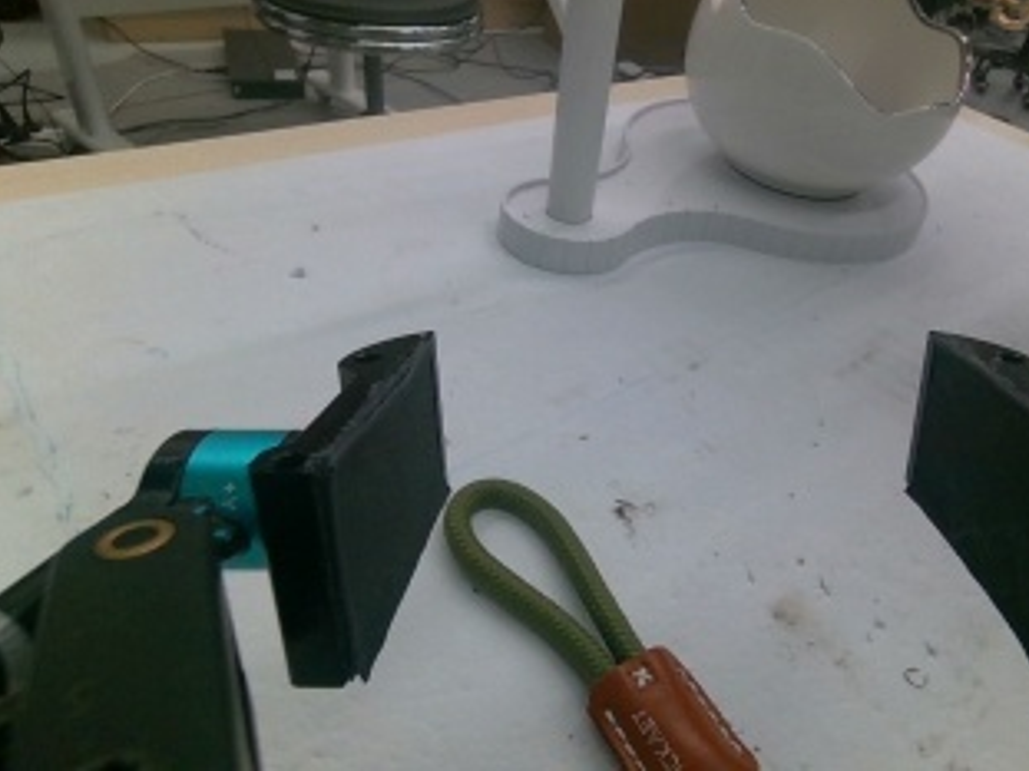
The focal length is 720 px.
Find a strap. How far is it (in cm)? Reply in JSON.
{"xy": [593, 653], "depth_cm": 16.2}
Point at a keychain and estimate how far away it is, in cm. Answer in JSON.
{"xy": [653, 713], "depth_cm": 14.7}
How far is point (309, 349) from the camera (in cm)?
23.3
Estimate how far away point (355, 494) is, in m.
0.08
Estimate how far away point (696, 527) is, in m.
0.20
